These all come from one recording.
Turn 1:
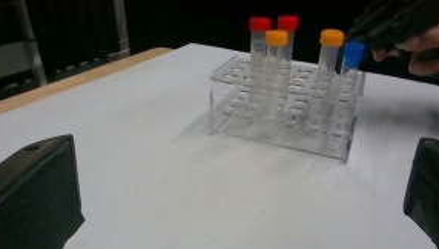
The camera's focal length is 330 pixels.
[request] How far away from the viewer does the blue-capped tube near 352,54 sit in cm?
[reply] about 30.2 centimeters
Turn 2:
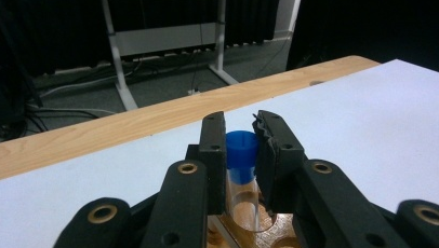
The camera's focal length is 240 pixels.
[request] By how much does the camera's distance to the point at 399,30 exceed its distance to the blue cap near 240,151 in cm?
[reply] about 93.1 centimeters
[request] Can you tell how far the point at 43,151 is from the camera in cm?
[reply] about 28.1 centimeters
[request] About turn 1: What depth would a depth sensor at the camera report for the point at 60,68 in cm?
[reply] about 237.2 centimeters
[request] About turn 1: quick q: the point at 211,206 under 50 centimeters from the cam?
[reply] yep
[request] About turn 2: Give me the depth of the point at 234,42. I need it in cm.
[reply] about 238.3 centimeters
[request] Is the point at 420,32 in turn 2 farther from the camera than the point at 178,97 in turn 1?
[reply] yep
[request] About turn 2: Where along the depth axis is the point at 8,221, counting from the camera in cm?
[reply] about 19.3 centimeters
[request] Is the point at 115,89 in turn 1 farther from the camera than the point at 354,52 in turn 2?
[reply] nope
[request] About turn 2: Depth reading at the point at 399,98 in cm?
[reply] about 39.9 centimeters
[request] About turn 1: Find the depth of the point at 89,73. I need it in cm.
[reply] about 63.9 centimeters
